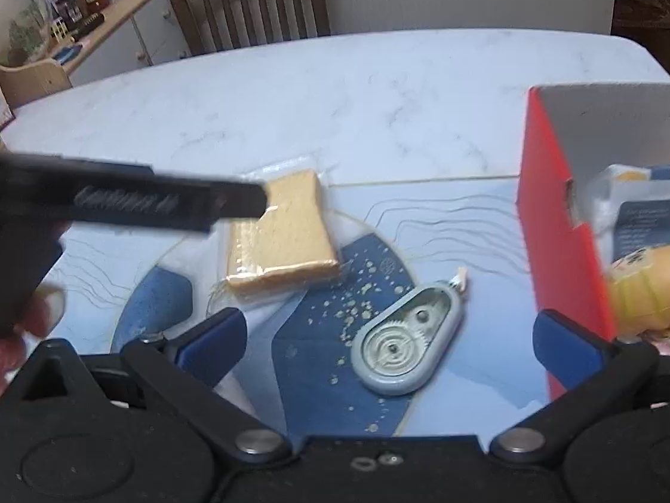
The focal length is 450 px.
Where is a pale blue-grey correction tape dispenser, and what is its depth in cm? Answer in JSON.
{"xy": [399, 349], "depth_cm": 25.5}
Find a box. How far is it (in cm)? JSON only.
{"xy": [605, 125], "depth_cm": 27.6}
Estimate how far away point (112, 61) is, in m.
0.81
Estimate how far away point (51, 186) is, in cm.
11.6
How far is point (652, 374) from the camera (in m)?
0.08
